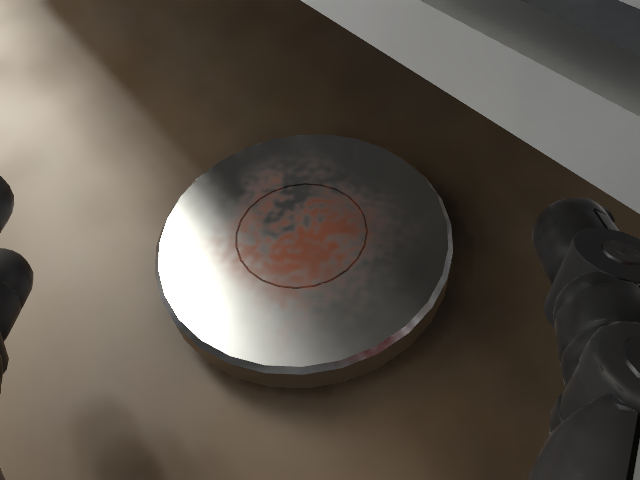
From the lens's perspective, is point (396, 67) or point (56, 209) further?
point (396, 67)

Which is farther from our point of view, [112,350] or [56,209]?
[56,209]

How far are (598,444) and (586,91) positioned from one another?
0.171ft

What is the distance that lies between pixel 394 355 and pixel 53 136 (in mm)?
168

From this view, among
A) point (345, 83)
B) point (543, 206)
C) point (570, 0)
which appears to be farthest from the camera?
point (345, 83)

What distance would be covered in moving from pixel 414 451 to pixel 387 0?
0.372 feet

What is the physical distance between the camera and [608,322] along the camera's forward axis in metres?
0.100

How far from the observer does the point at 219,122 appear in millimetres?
226

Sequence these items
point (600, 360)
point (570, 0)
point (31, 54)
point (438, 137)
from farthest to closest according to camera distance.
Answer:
point (31, 54), point (438, 137), point (600, 360), point (570, 0)

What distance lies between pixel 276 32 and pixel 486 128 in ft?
0.369

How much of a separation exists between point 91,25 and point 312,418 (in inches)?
9.16

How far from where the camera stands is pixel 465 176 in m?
0.196

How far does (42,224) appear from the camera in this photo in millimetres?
200

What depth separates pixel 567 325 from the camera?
0.352ft

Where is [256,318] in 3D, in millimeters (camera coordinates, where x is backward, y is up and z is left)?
(-155, -22, 18)

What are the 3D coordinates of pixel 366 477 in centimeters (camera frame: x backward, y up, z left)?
(-13.8, -5.9, -1.2)

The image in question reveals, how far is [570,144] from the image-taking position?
52 mm

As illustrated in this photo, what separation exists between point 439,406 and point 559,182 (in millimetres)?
92

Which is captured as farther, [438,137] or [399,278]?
[438,137]

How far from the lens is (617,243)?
0.391 feet

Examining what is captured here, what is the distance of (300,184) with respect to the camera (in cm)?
18.4

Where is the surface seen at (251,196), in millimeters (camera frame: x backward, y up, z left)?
(-183, 14, 22)

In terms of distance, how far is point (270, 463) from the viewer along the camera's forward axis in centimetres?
14.2
